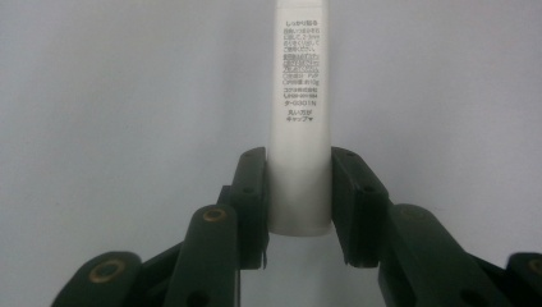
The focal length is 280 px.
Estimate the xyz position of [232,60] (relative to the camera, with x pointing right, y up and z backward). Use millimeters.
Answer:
(-21, 49, -148)

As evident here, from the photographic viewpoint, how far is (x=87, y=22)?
149 millimetres

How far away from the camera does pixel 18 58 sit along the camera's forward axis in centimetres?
14.6

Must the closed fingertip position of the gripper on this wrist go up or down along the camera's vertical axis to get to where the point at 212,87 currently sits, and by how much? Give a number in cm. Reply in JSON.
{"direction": "up", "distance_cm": 4.2}

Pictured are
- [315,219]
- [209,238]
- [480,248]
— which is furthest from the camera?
[480,248]

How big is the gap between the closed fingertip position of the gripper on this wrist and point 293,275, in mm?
54

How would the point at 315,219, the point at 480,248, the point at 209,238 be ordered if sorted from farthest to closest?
the point at 480,248 → the point at 315,219 → the point at 209,238

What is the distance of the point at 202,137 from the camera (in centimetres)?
14.1

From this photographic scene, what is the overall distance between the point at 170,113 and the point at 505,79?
18.0 cm

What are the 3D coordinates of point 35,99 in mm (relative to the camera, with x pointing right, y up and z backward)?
(-123, 28, -143)

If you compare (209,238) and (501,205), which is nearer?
(209,238)

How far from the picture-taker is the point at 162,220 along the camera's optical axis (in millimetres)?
135

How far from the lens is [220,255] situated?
57mm

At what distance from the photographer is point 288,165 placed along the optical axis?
9.3cm

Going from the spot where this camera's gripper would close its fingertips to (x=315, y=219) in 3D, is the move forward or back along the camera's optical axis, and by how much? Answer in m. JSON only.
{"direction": "back", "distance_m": 0.021}

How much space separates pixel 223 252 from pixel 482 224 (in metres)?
0.141

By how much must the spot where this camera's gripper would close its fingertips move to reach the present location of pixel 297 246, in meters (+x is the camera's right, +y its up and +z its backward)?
(0.003, -0.037, -0.021)

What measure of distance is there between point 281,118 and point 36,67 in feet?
0.465

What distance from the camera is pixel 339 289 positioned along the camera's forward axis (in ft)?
0.432

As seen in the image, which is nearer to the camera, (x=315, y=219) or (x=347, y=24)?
(x=315, y=219)

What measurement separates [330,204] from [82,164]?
124 mm

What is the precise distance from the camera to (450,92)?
5.79 inches

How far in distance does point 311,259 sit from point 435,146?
3.37 inches

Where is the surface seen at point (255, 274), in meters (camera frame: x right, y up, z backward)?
(-0.008, -0.058, -0.132)

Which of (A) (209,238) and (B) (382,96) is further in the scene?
(B) (382,96)

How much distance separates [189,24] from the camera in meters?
0.150

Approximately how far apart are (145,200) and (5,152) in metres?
0.075
